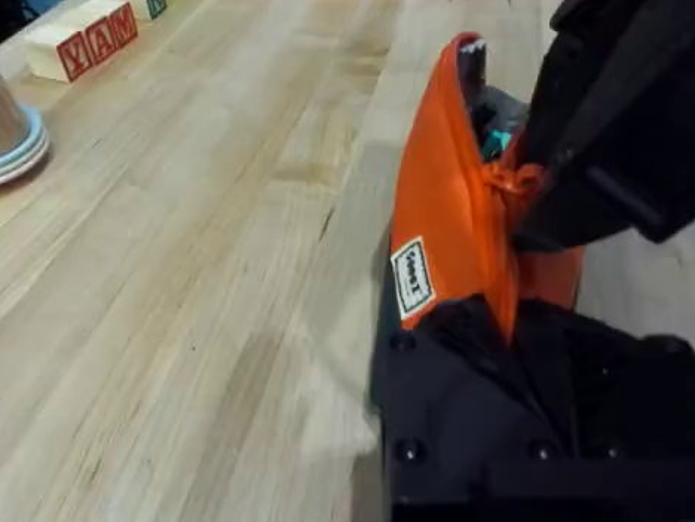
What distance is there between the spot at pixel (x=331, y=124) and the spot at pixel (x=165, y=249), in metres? 0.158 metres
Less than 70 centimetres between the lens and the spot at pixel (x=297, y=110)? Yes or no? yes
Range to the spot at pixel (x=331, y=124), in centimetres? Estimated at 39.9 centimetres.
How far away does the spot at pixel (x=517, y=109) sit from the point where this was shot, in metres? 0.326 metres or so.
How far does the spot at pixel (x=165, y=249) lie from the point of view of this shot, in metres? 0.310 metres or so.
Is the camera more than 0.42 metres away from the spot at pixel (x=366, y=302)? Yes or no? no
